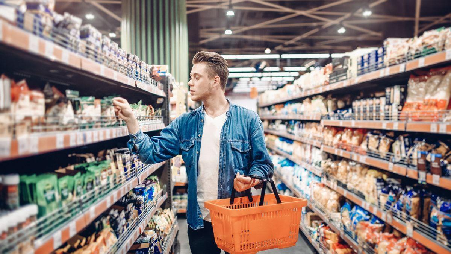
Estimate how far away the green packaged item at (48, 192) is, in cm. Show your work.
Edge pixels: (45, 173), (48, 214)
True span ≈ 16.4 cm
Apparent span = √((48 - 45)² + (214 - 173)²) = 41 px
Focal length ≈ 290 px
Depth = focal length · true span / apparent span = 290 · 16.4 / 41 = 116.0 cm
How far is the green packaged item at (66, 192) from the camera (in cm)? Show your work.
Edge pixels: (64, 175), (65, 205)
True span ≈ 13.5 cm
Apparent span = √((65 - 64)² + (205 - 175)²) = 30 px
Depth = focal length · true span / apparent span = 290 · 13.5 / 30 = 130.5 cm
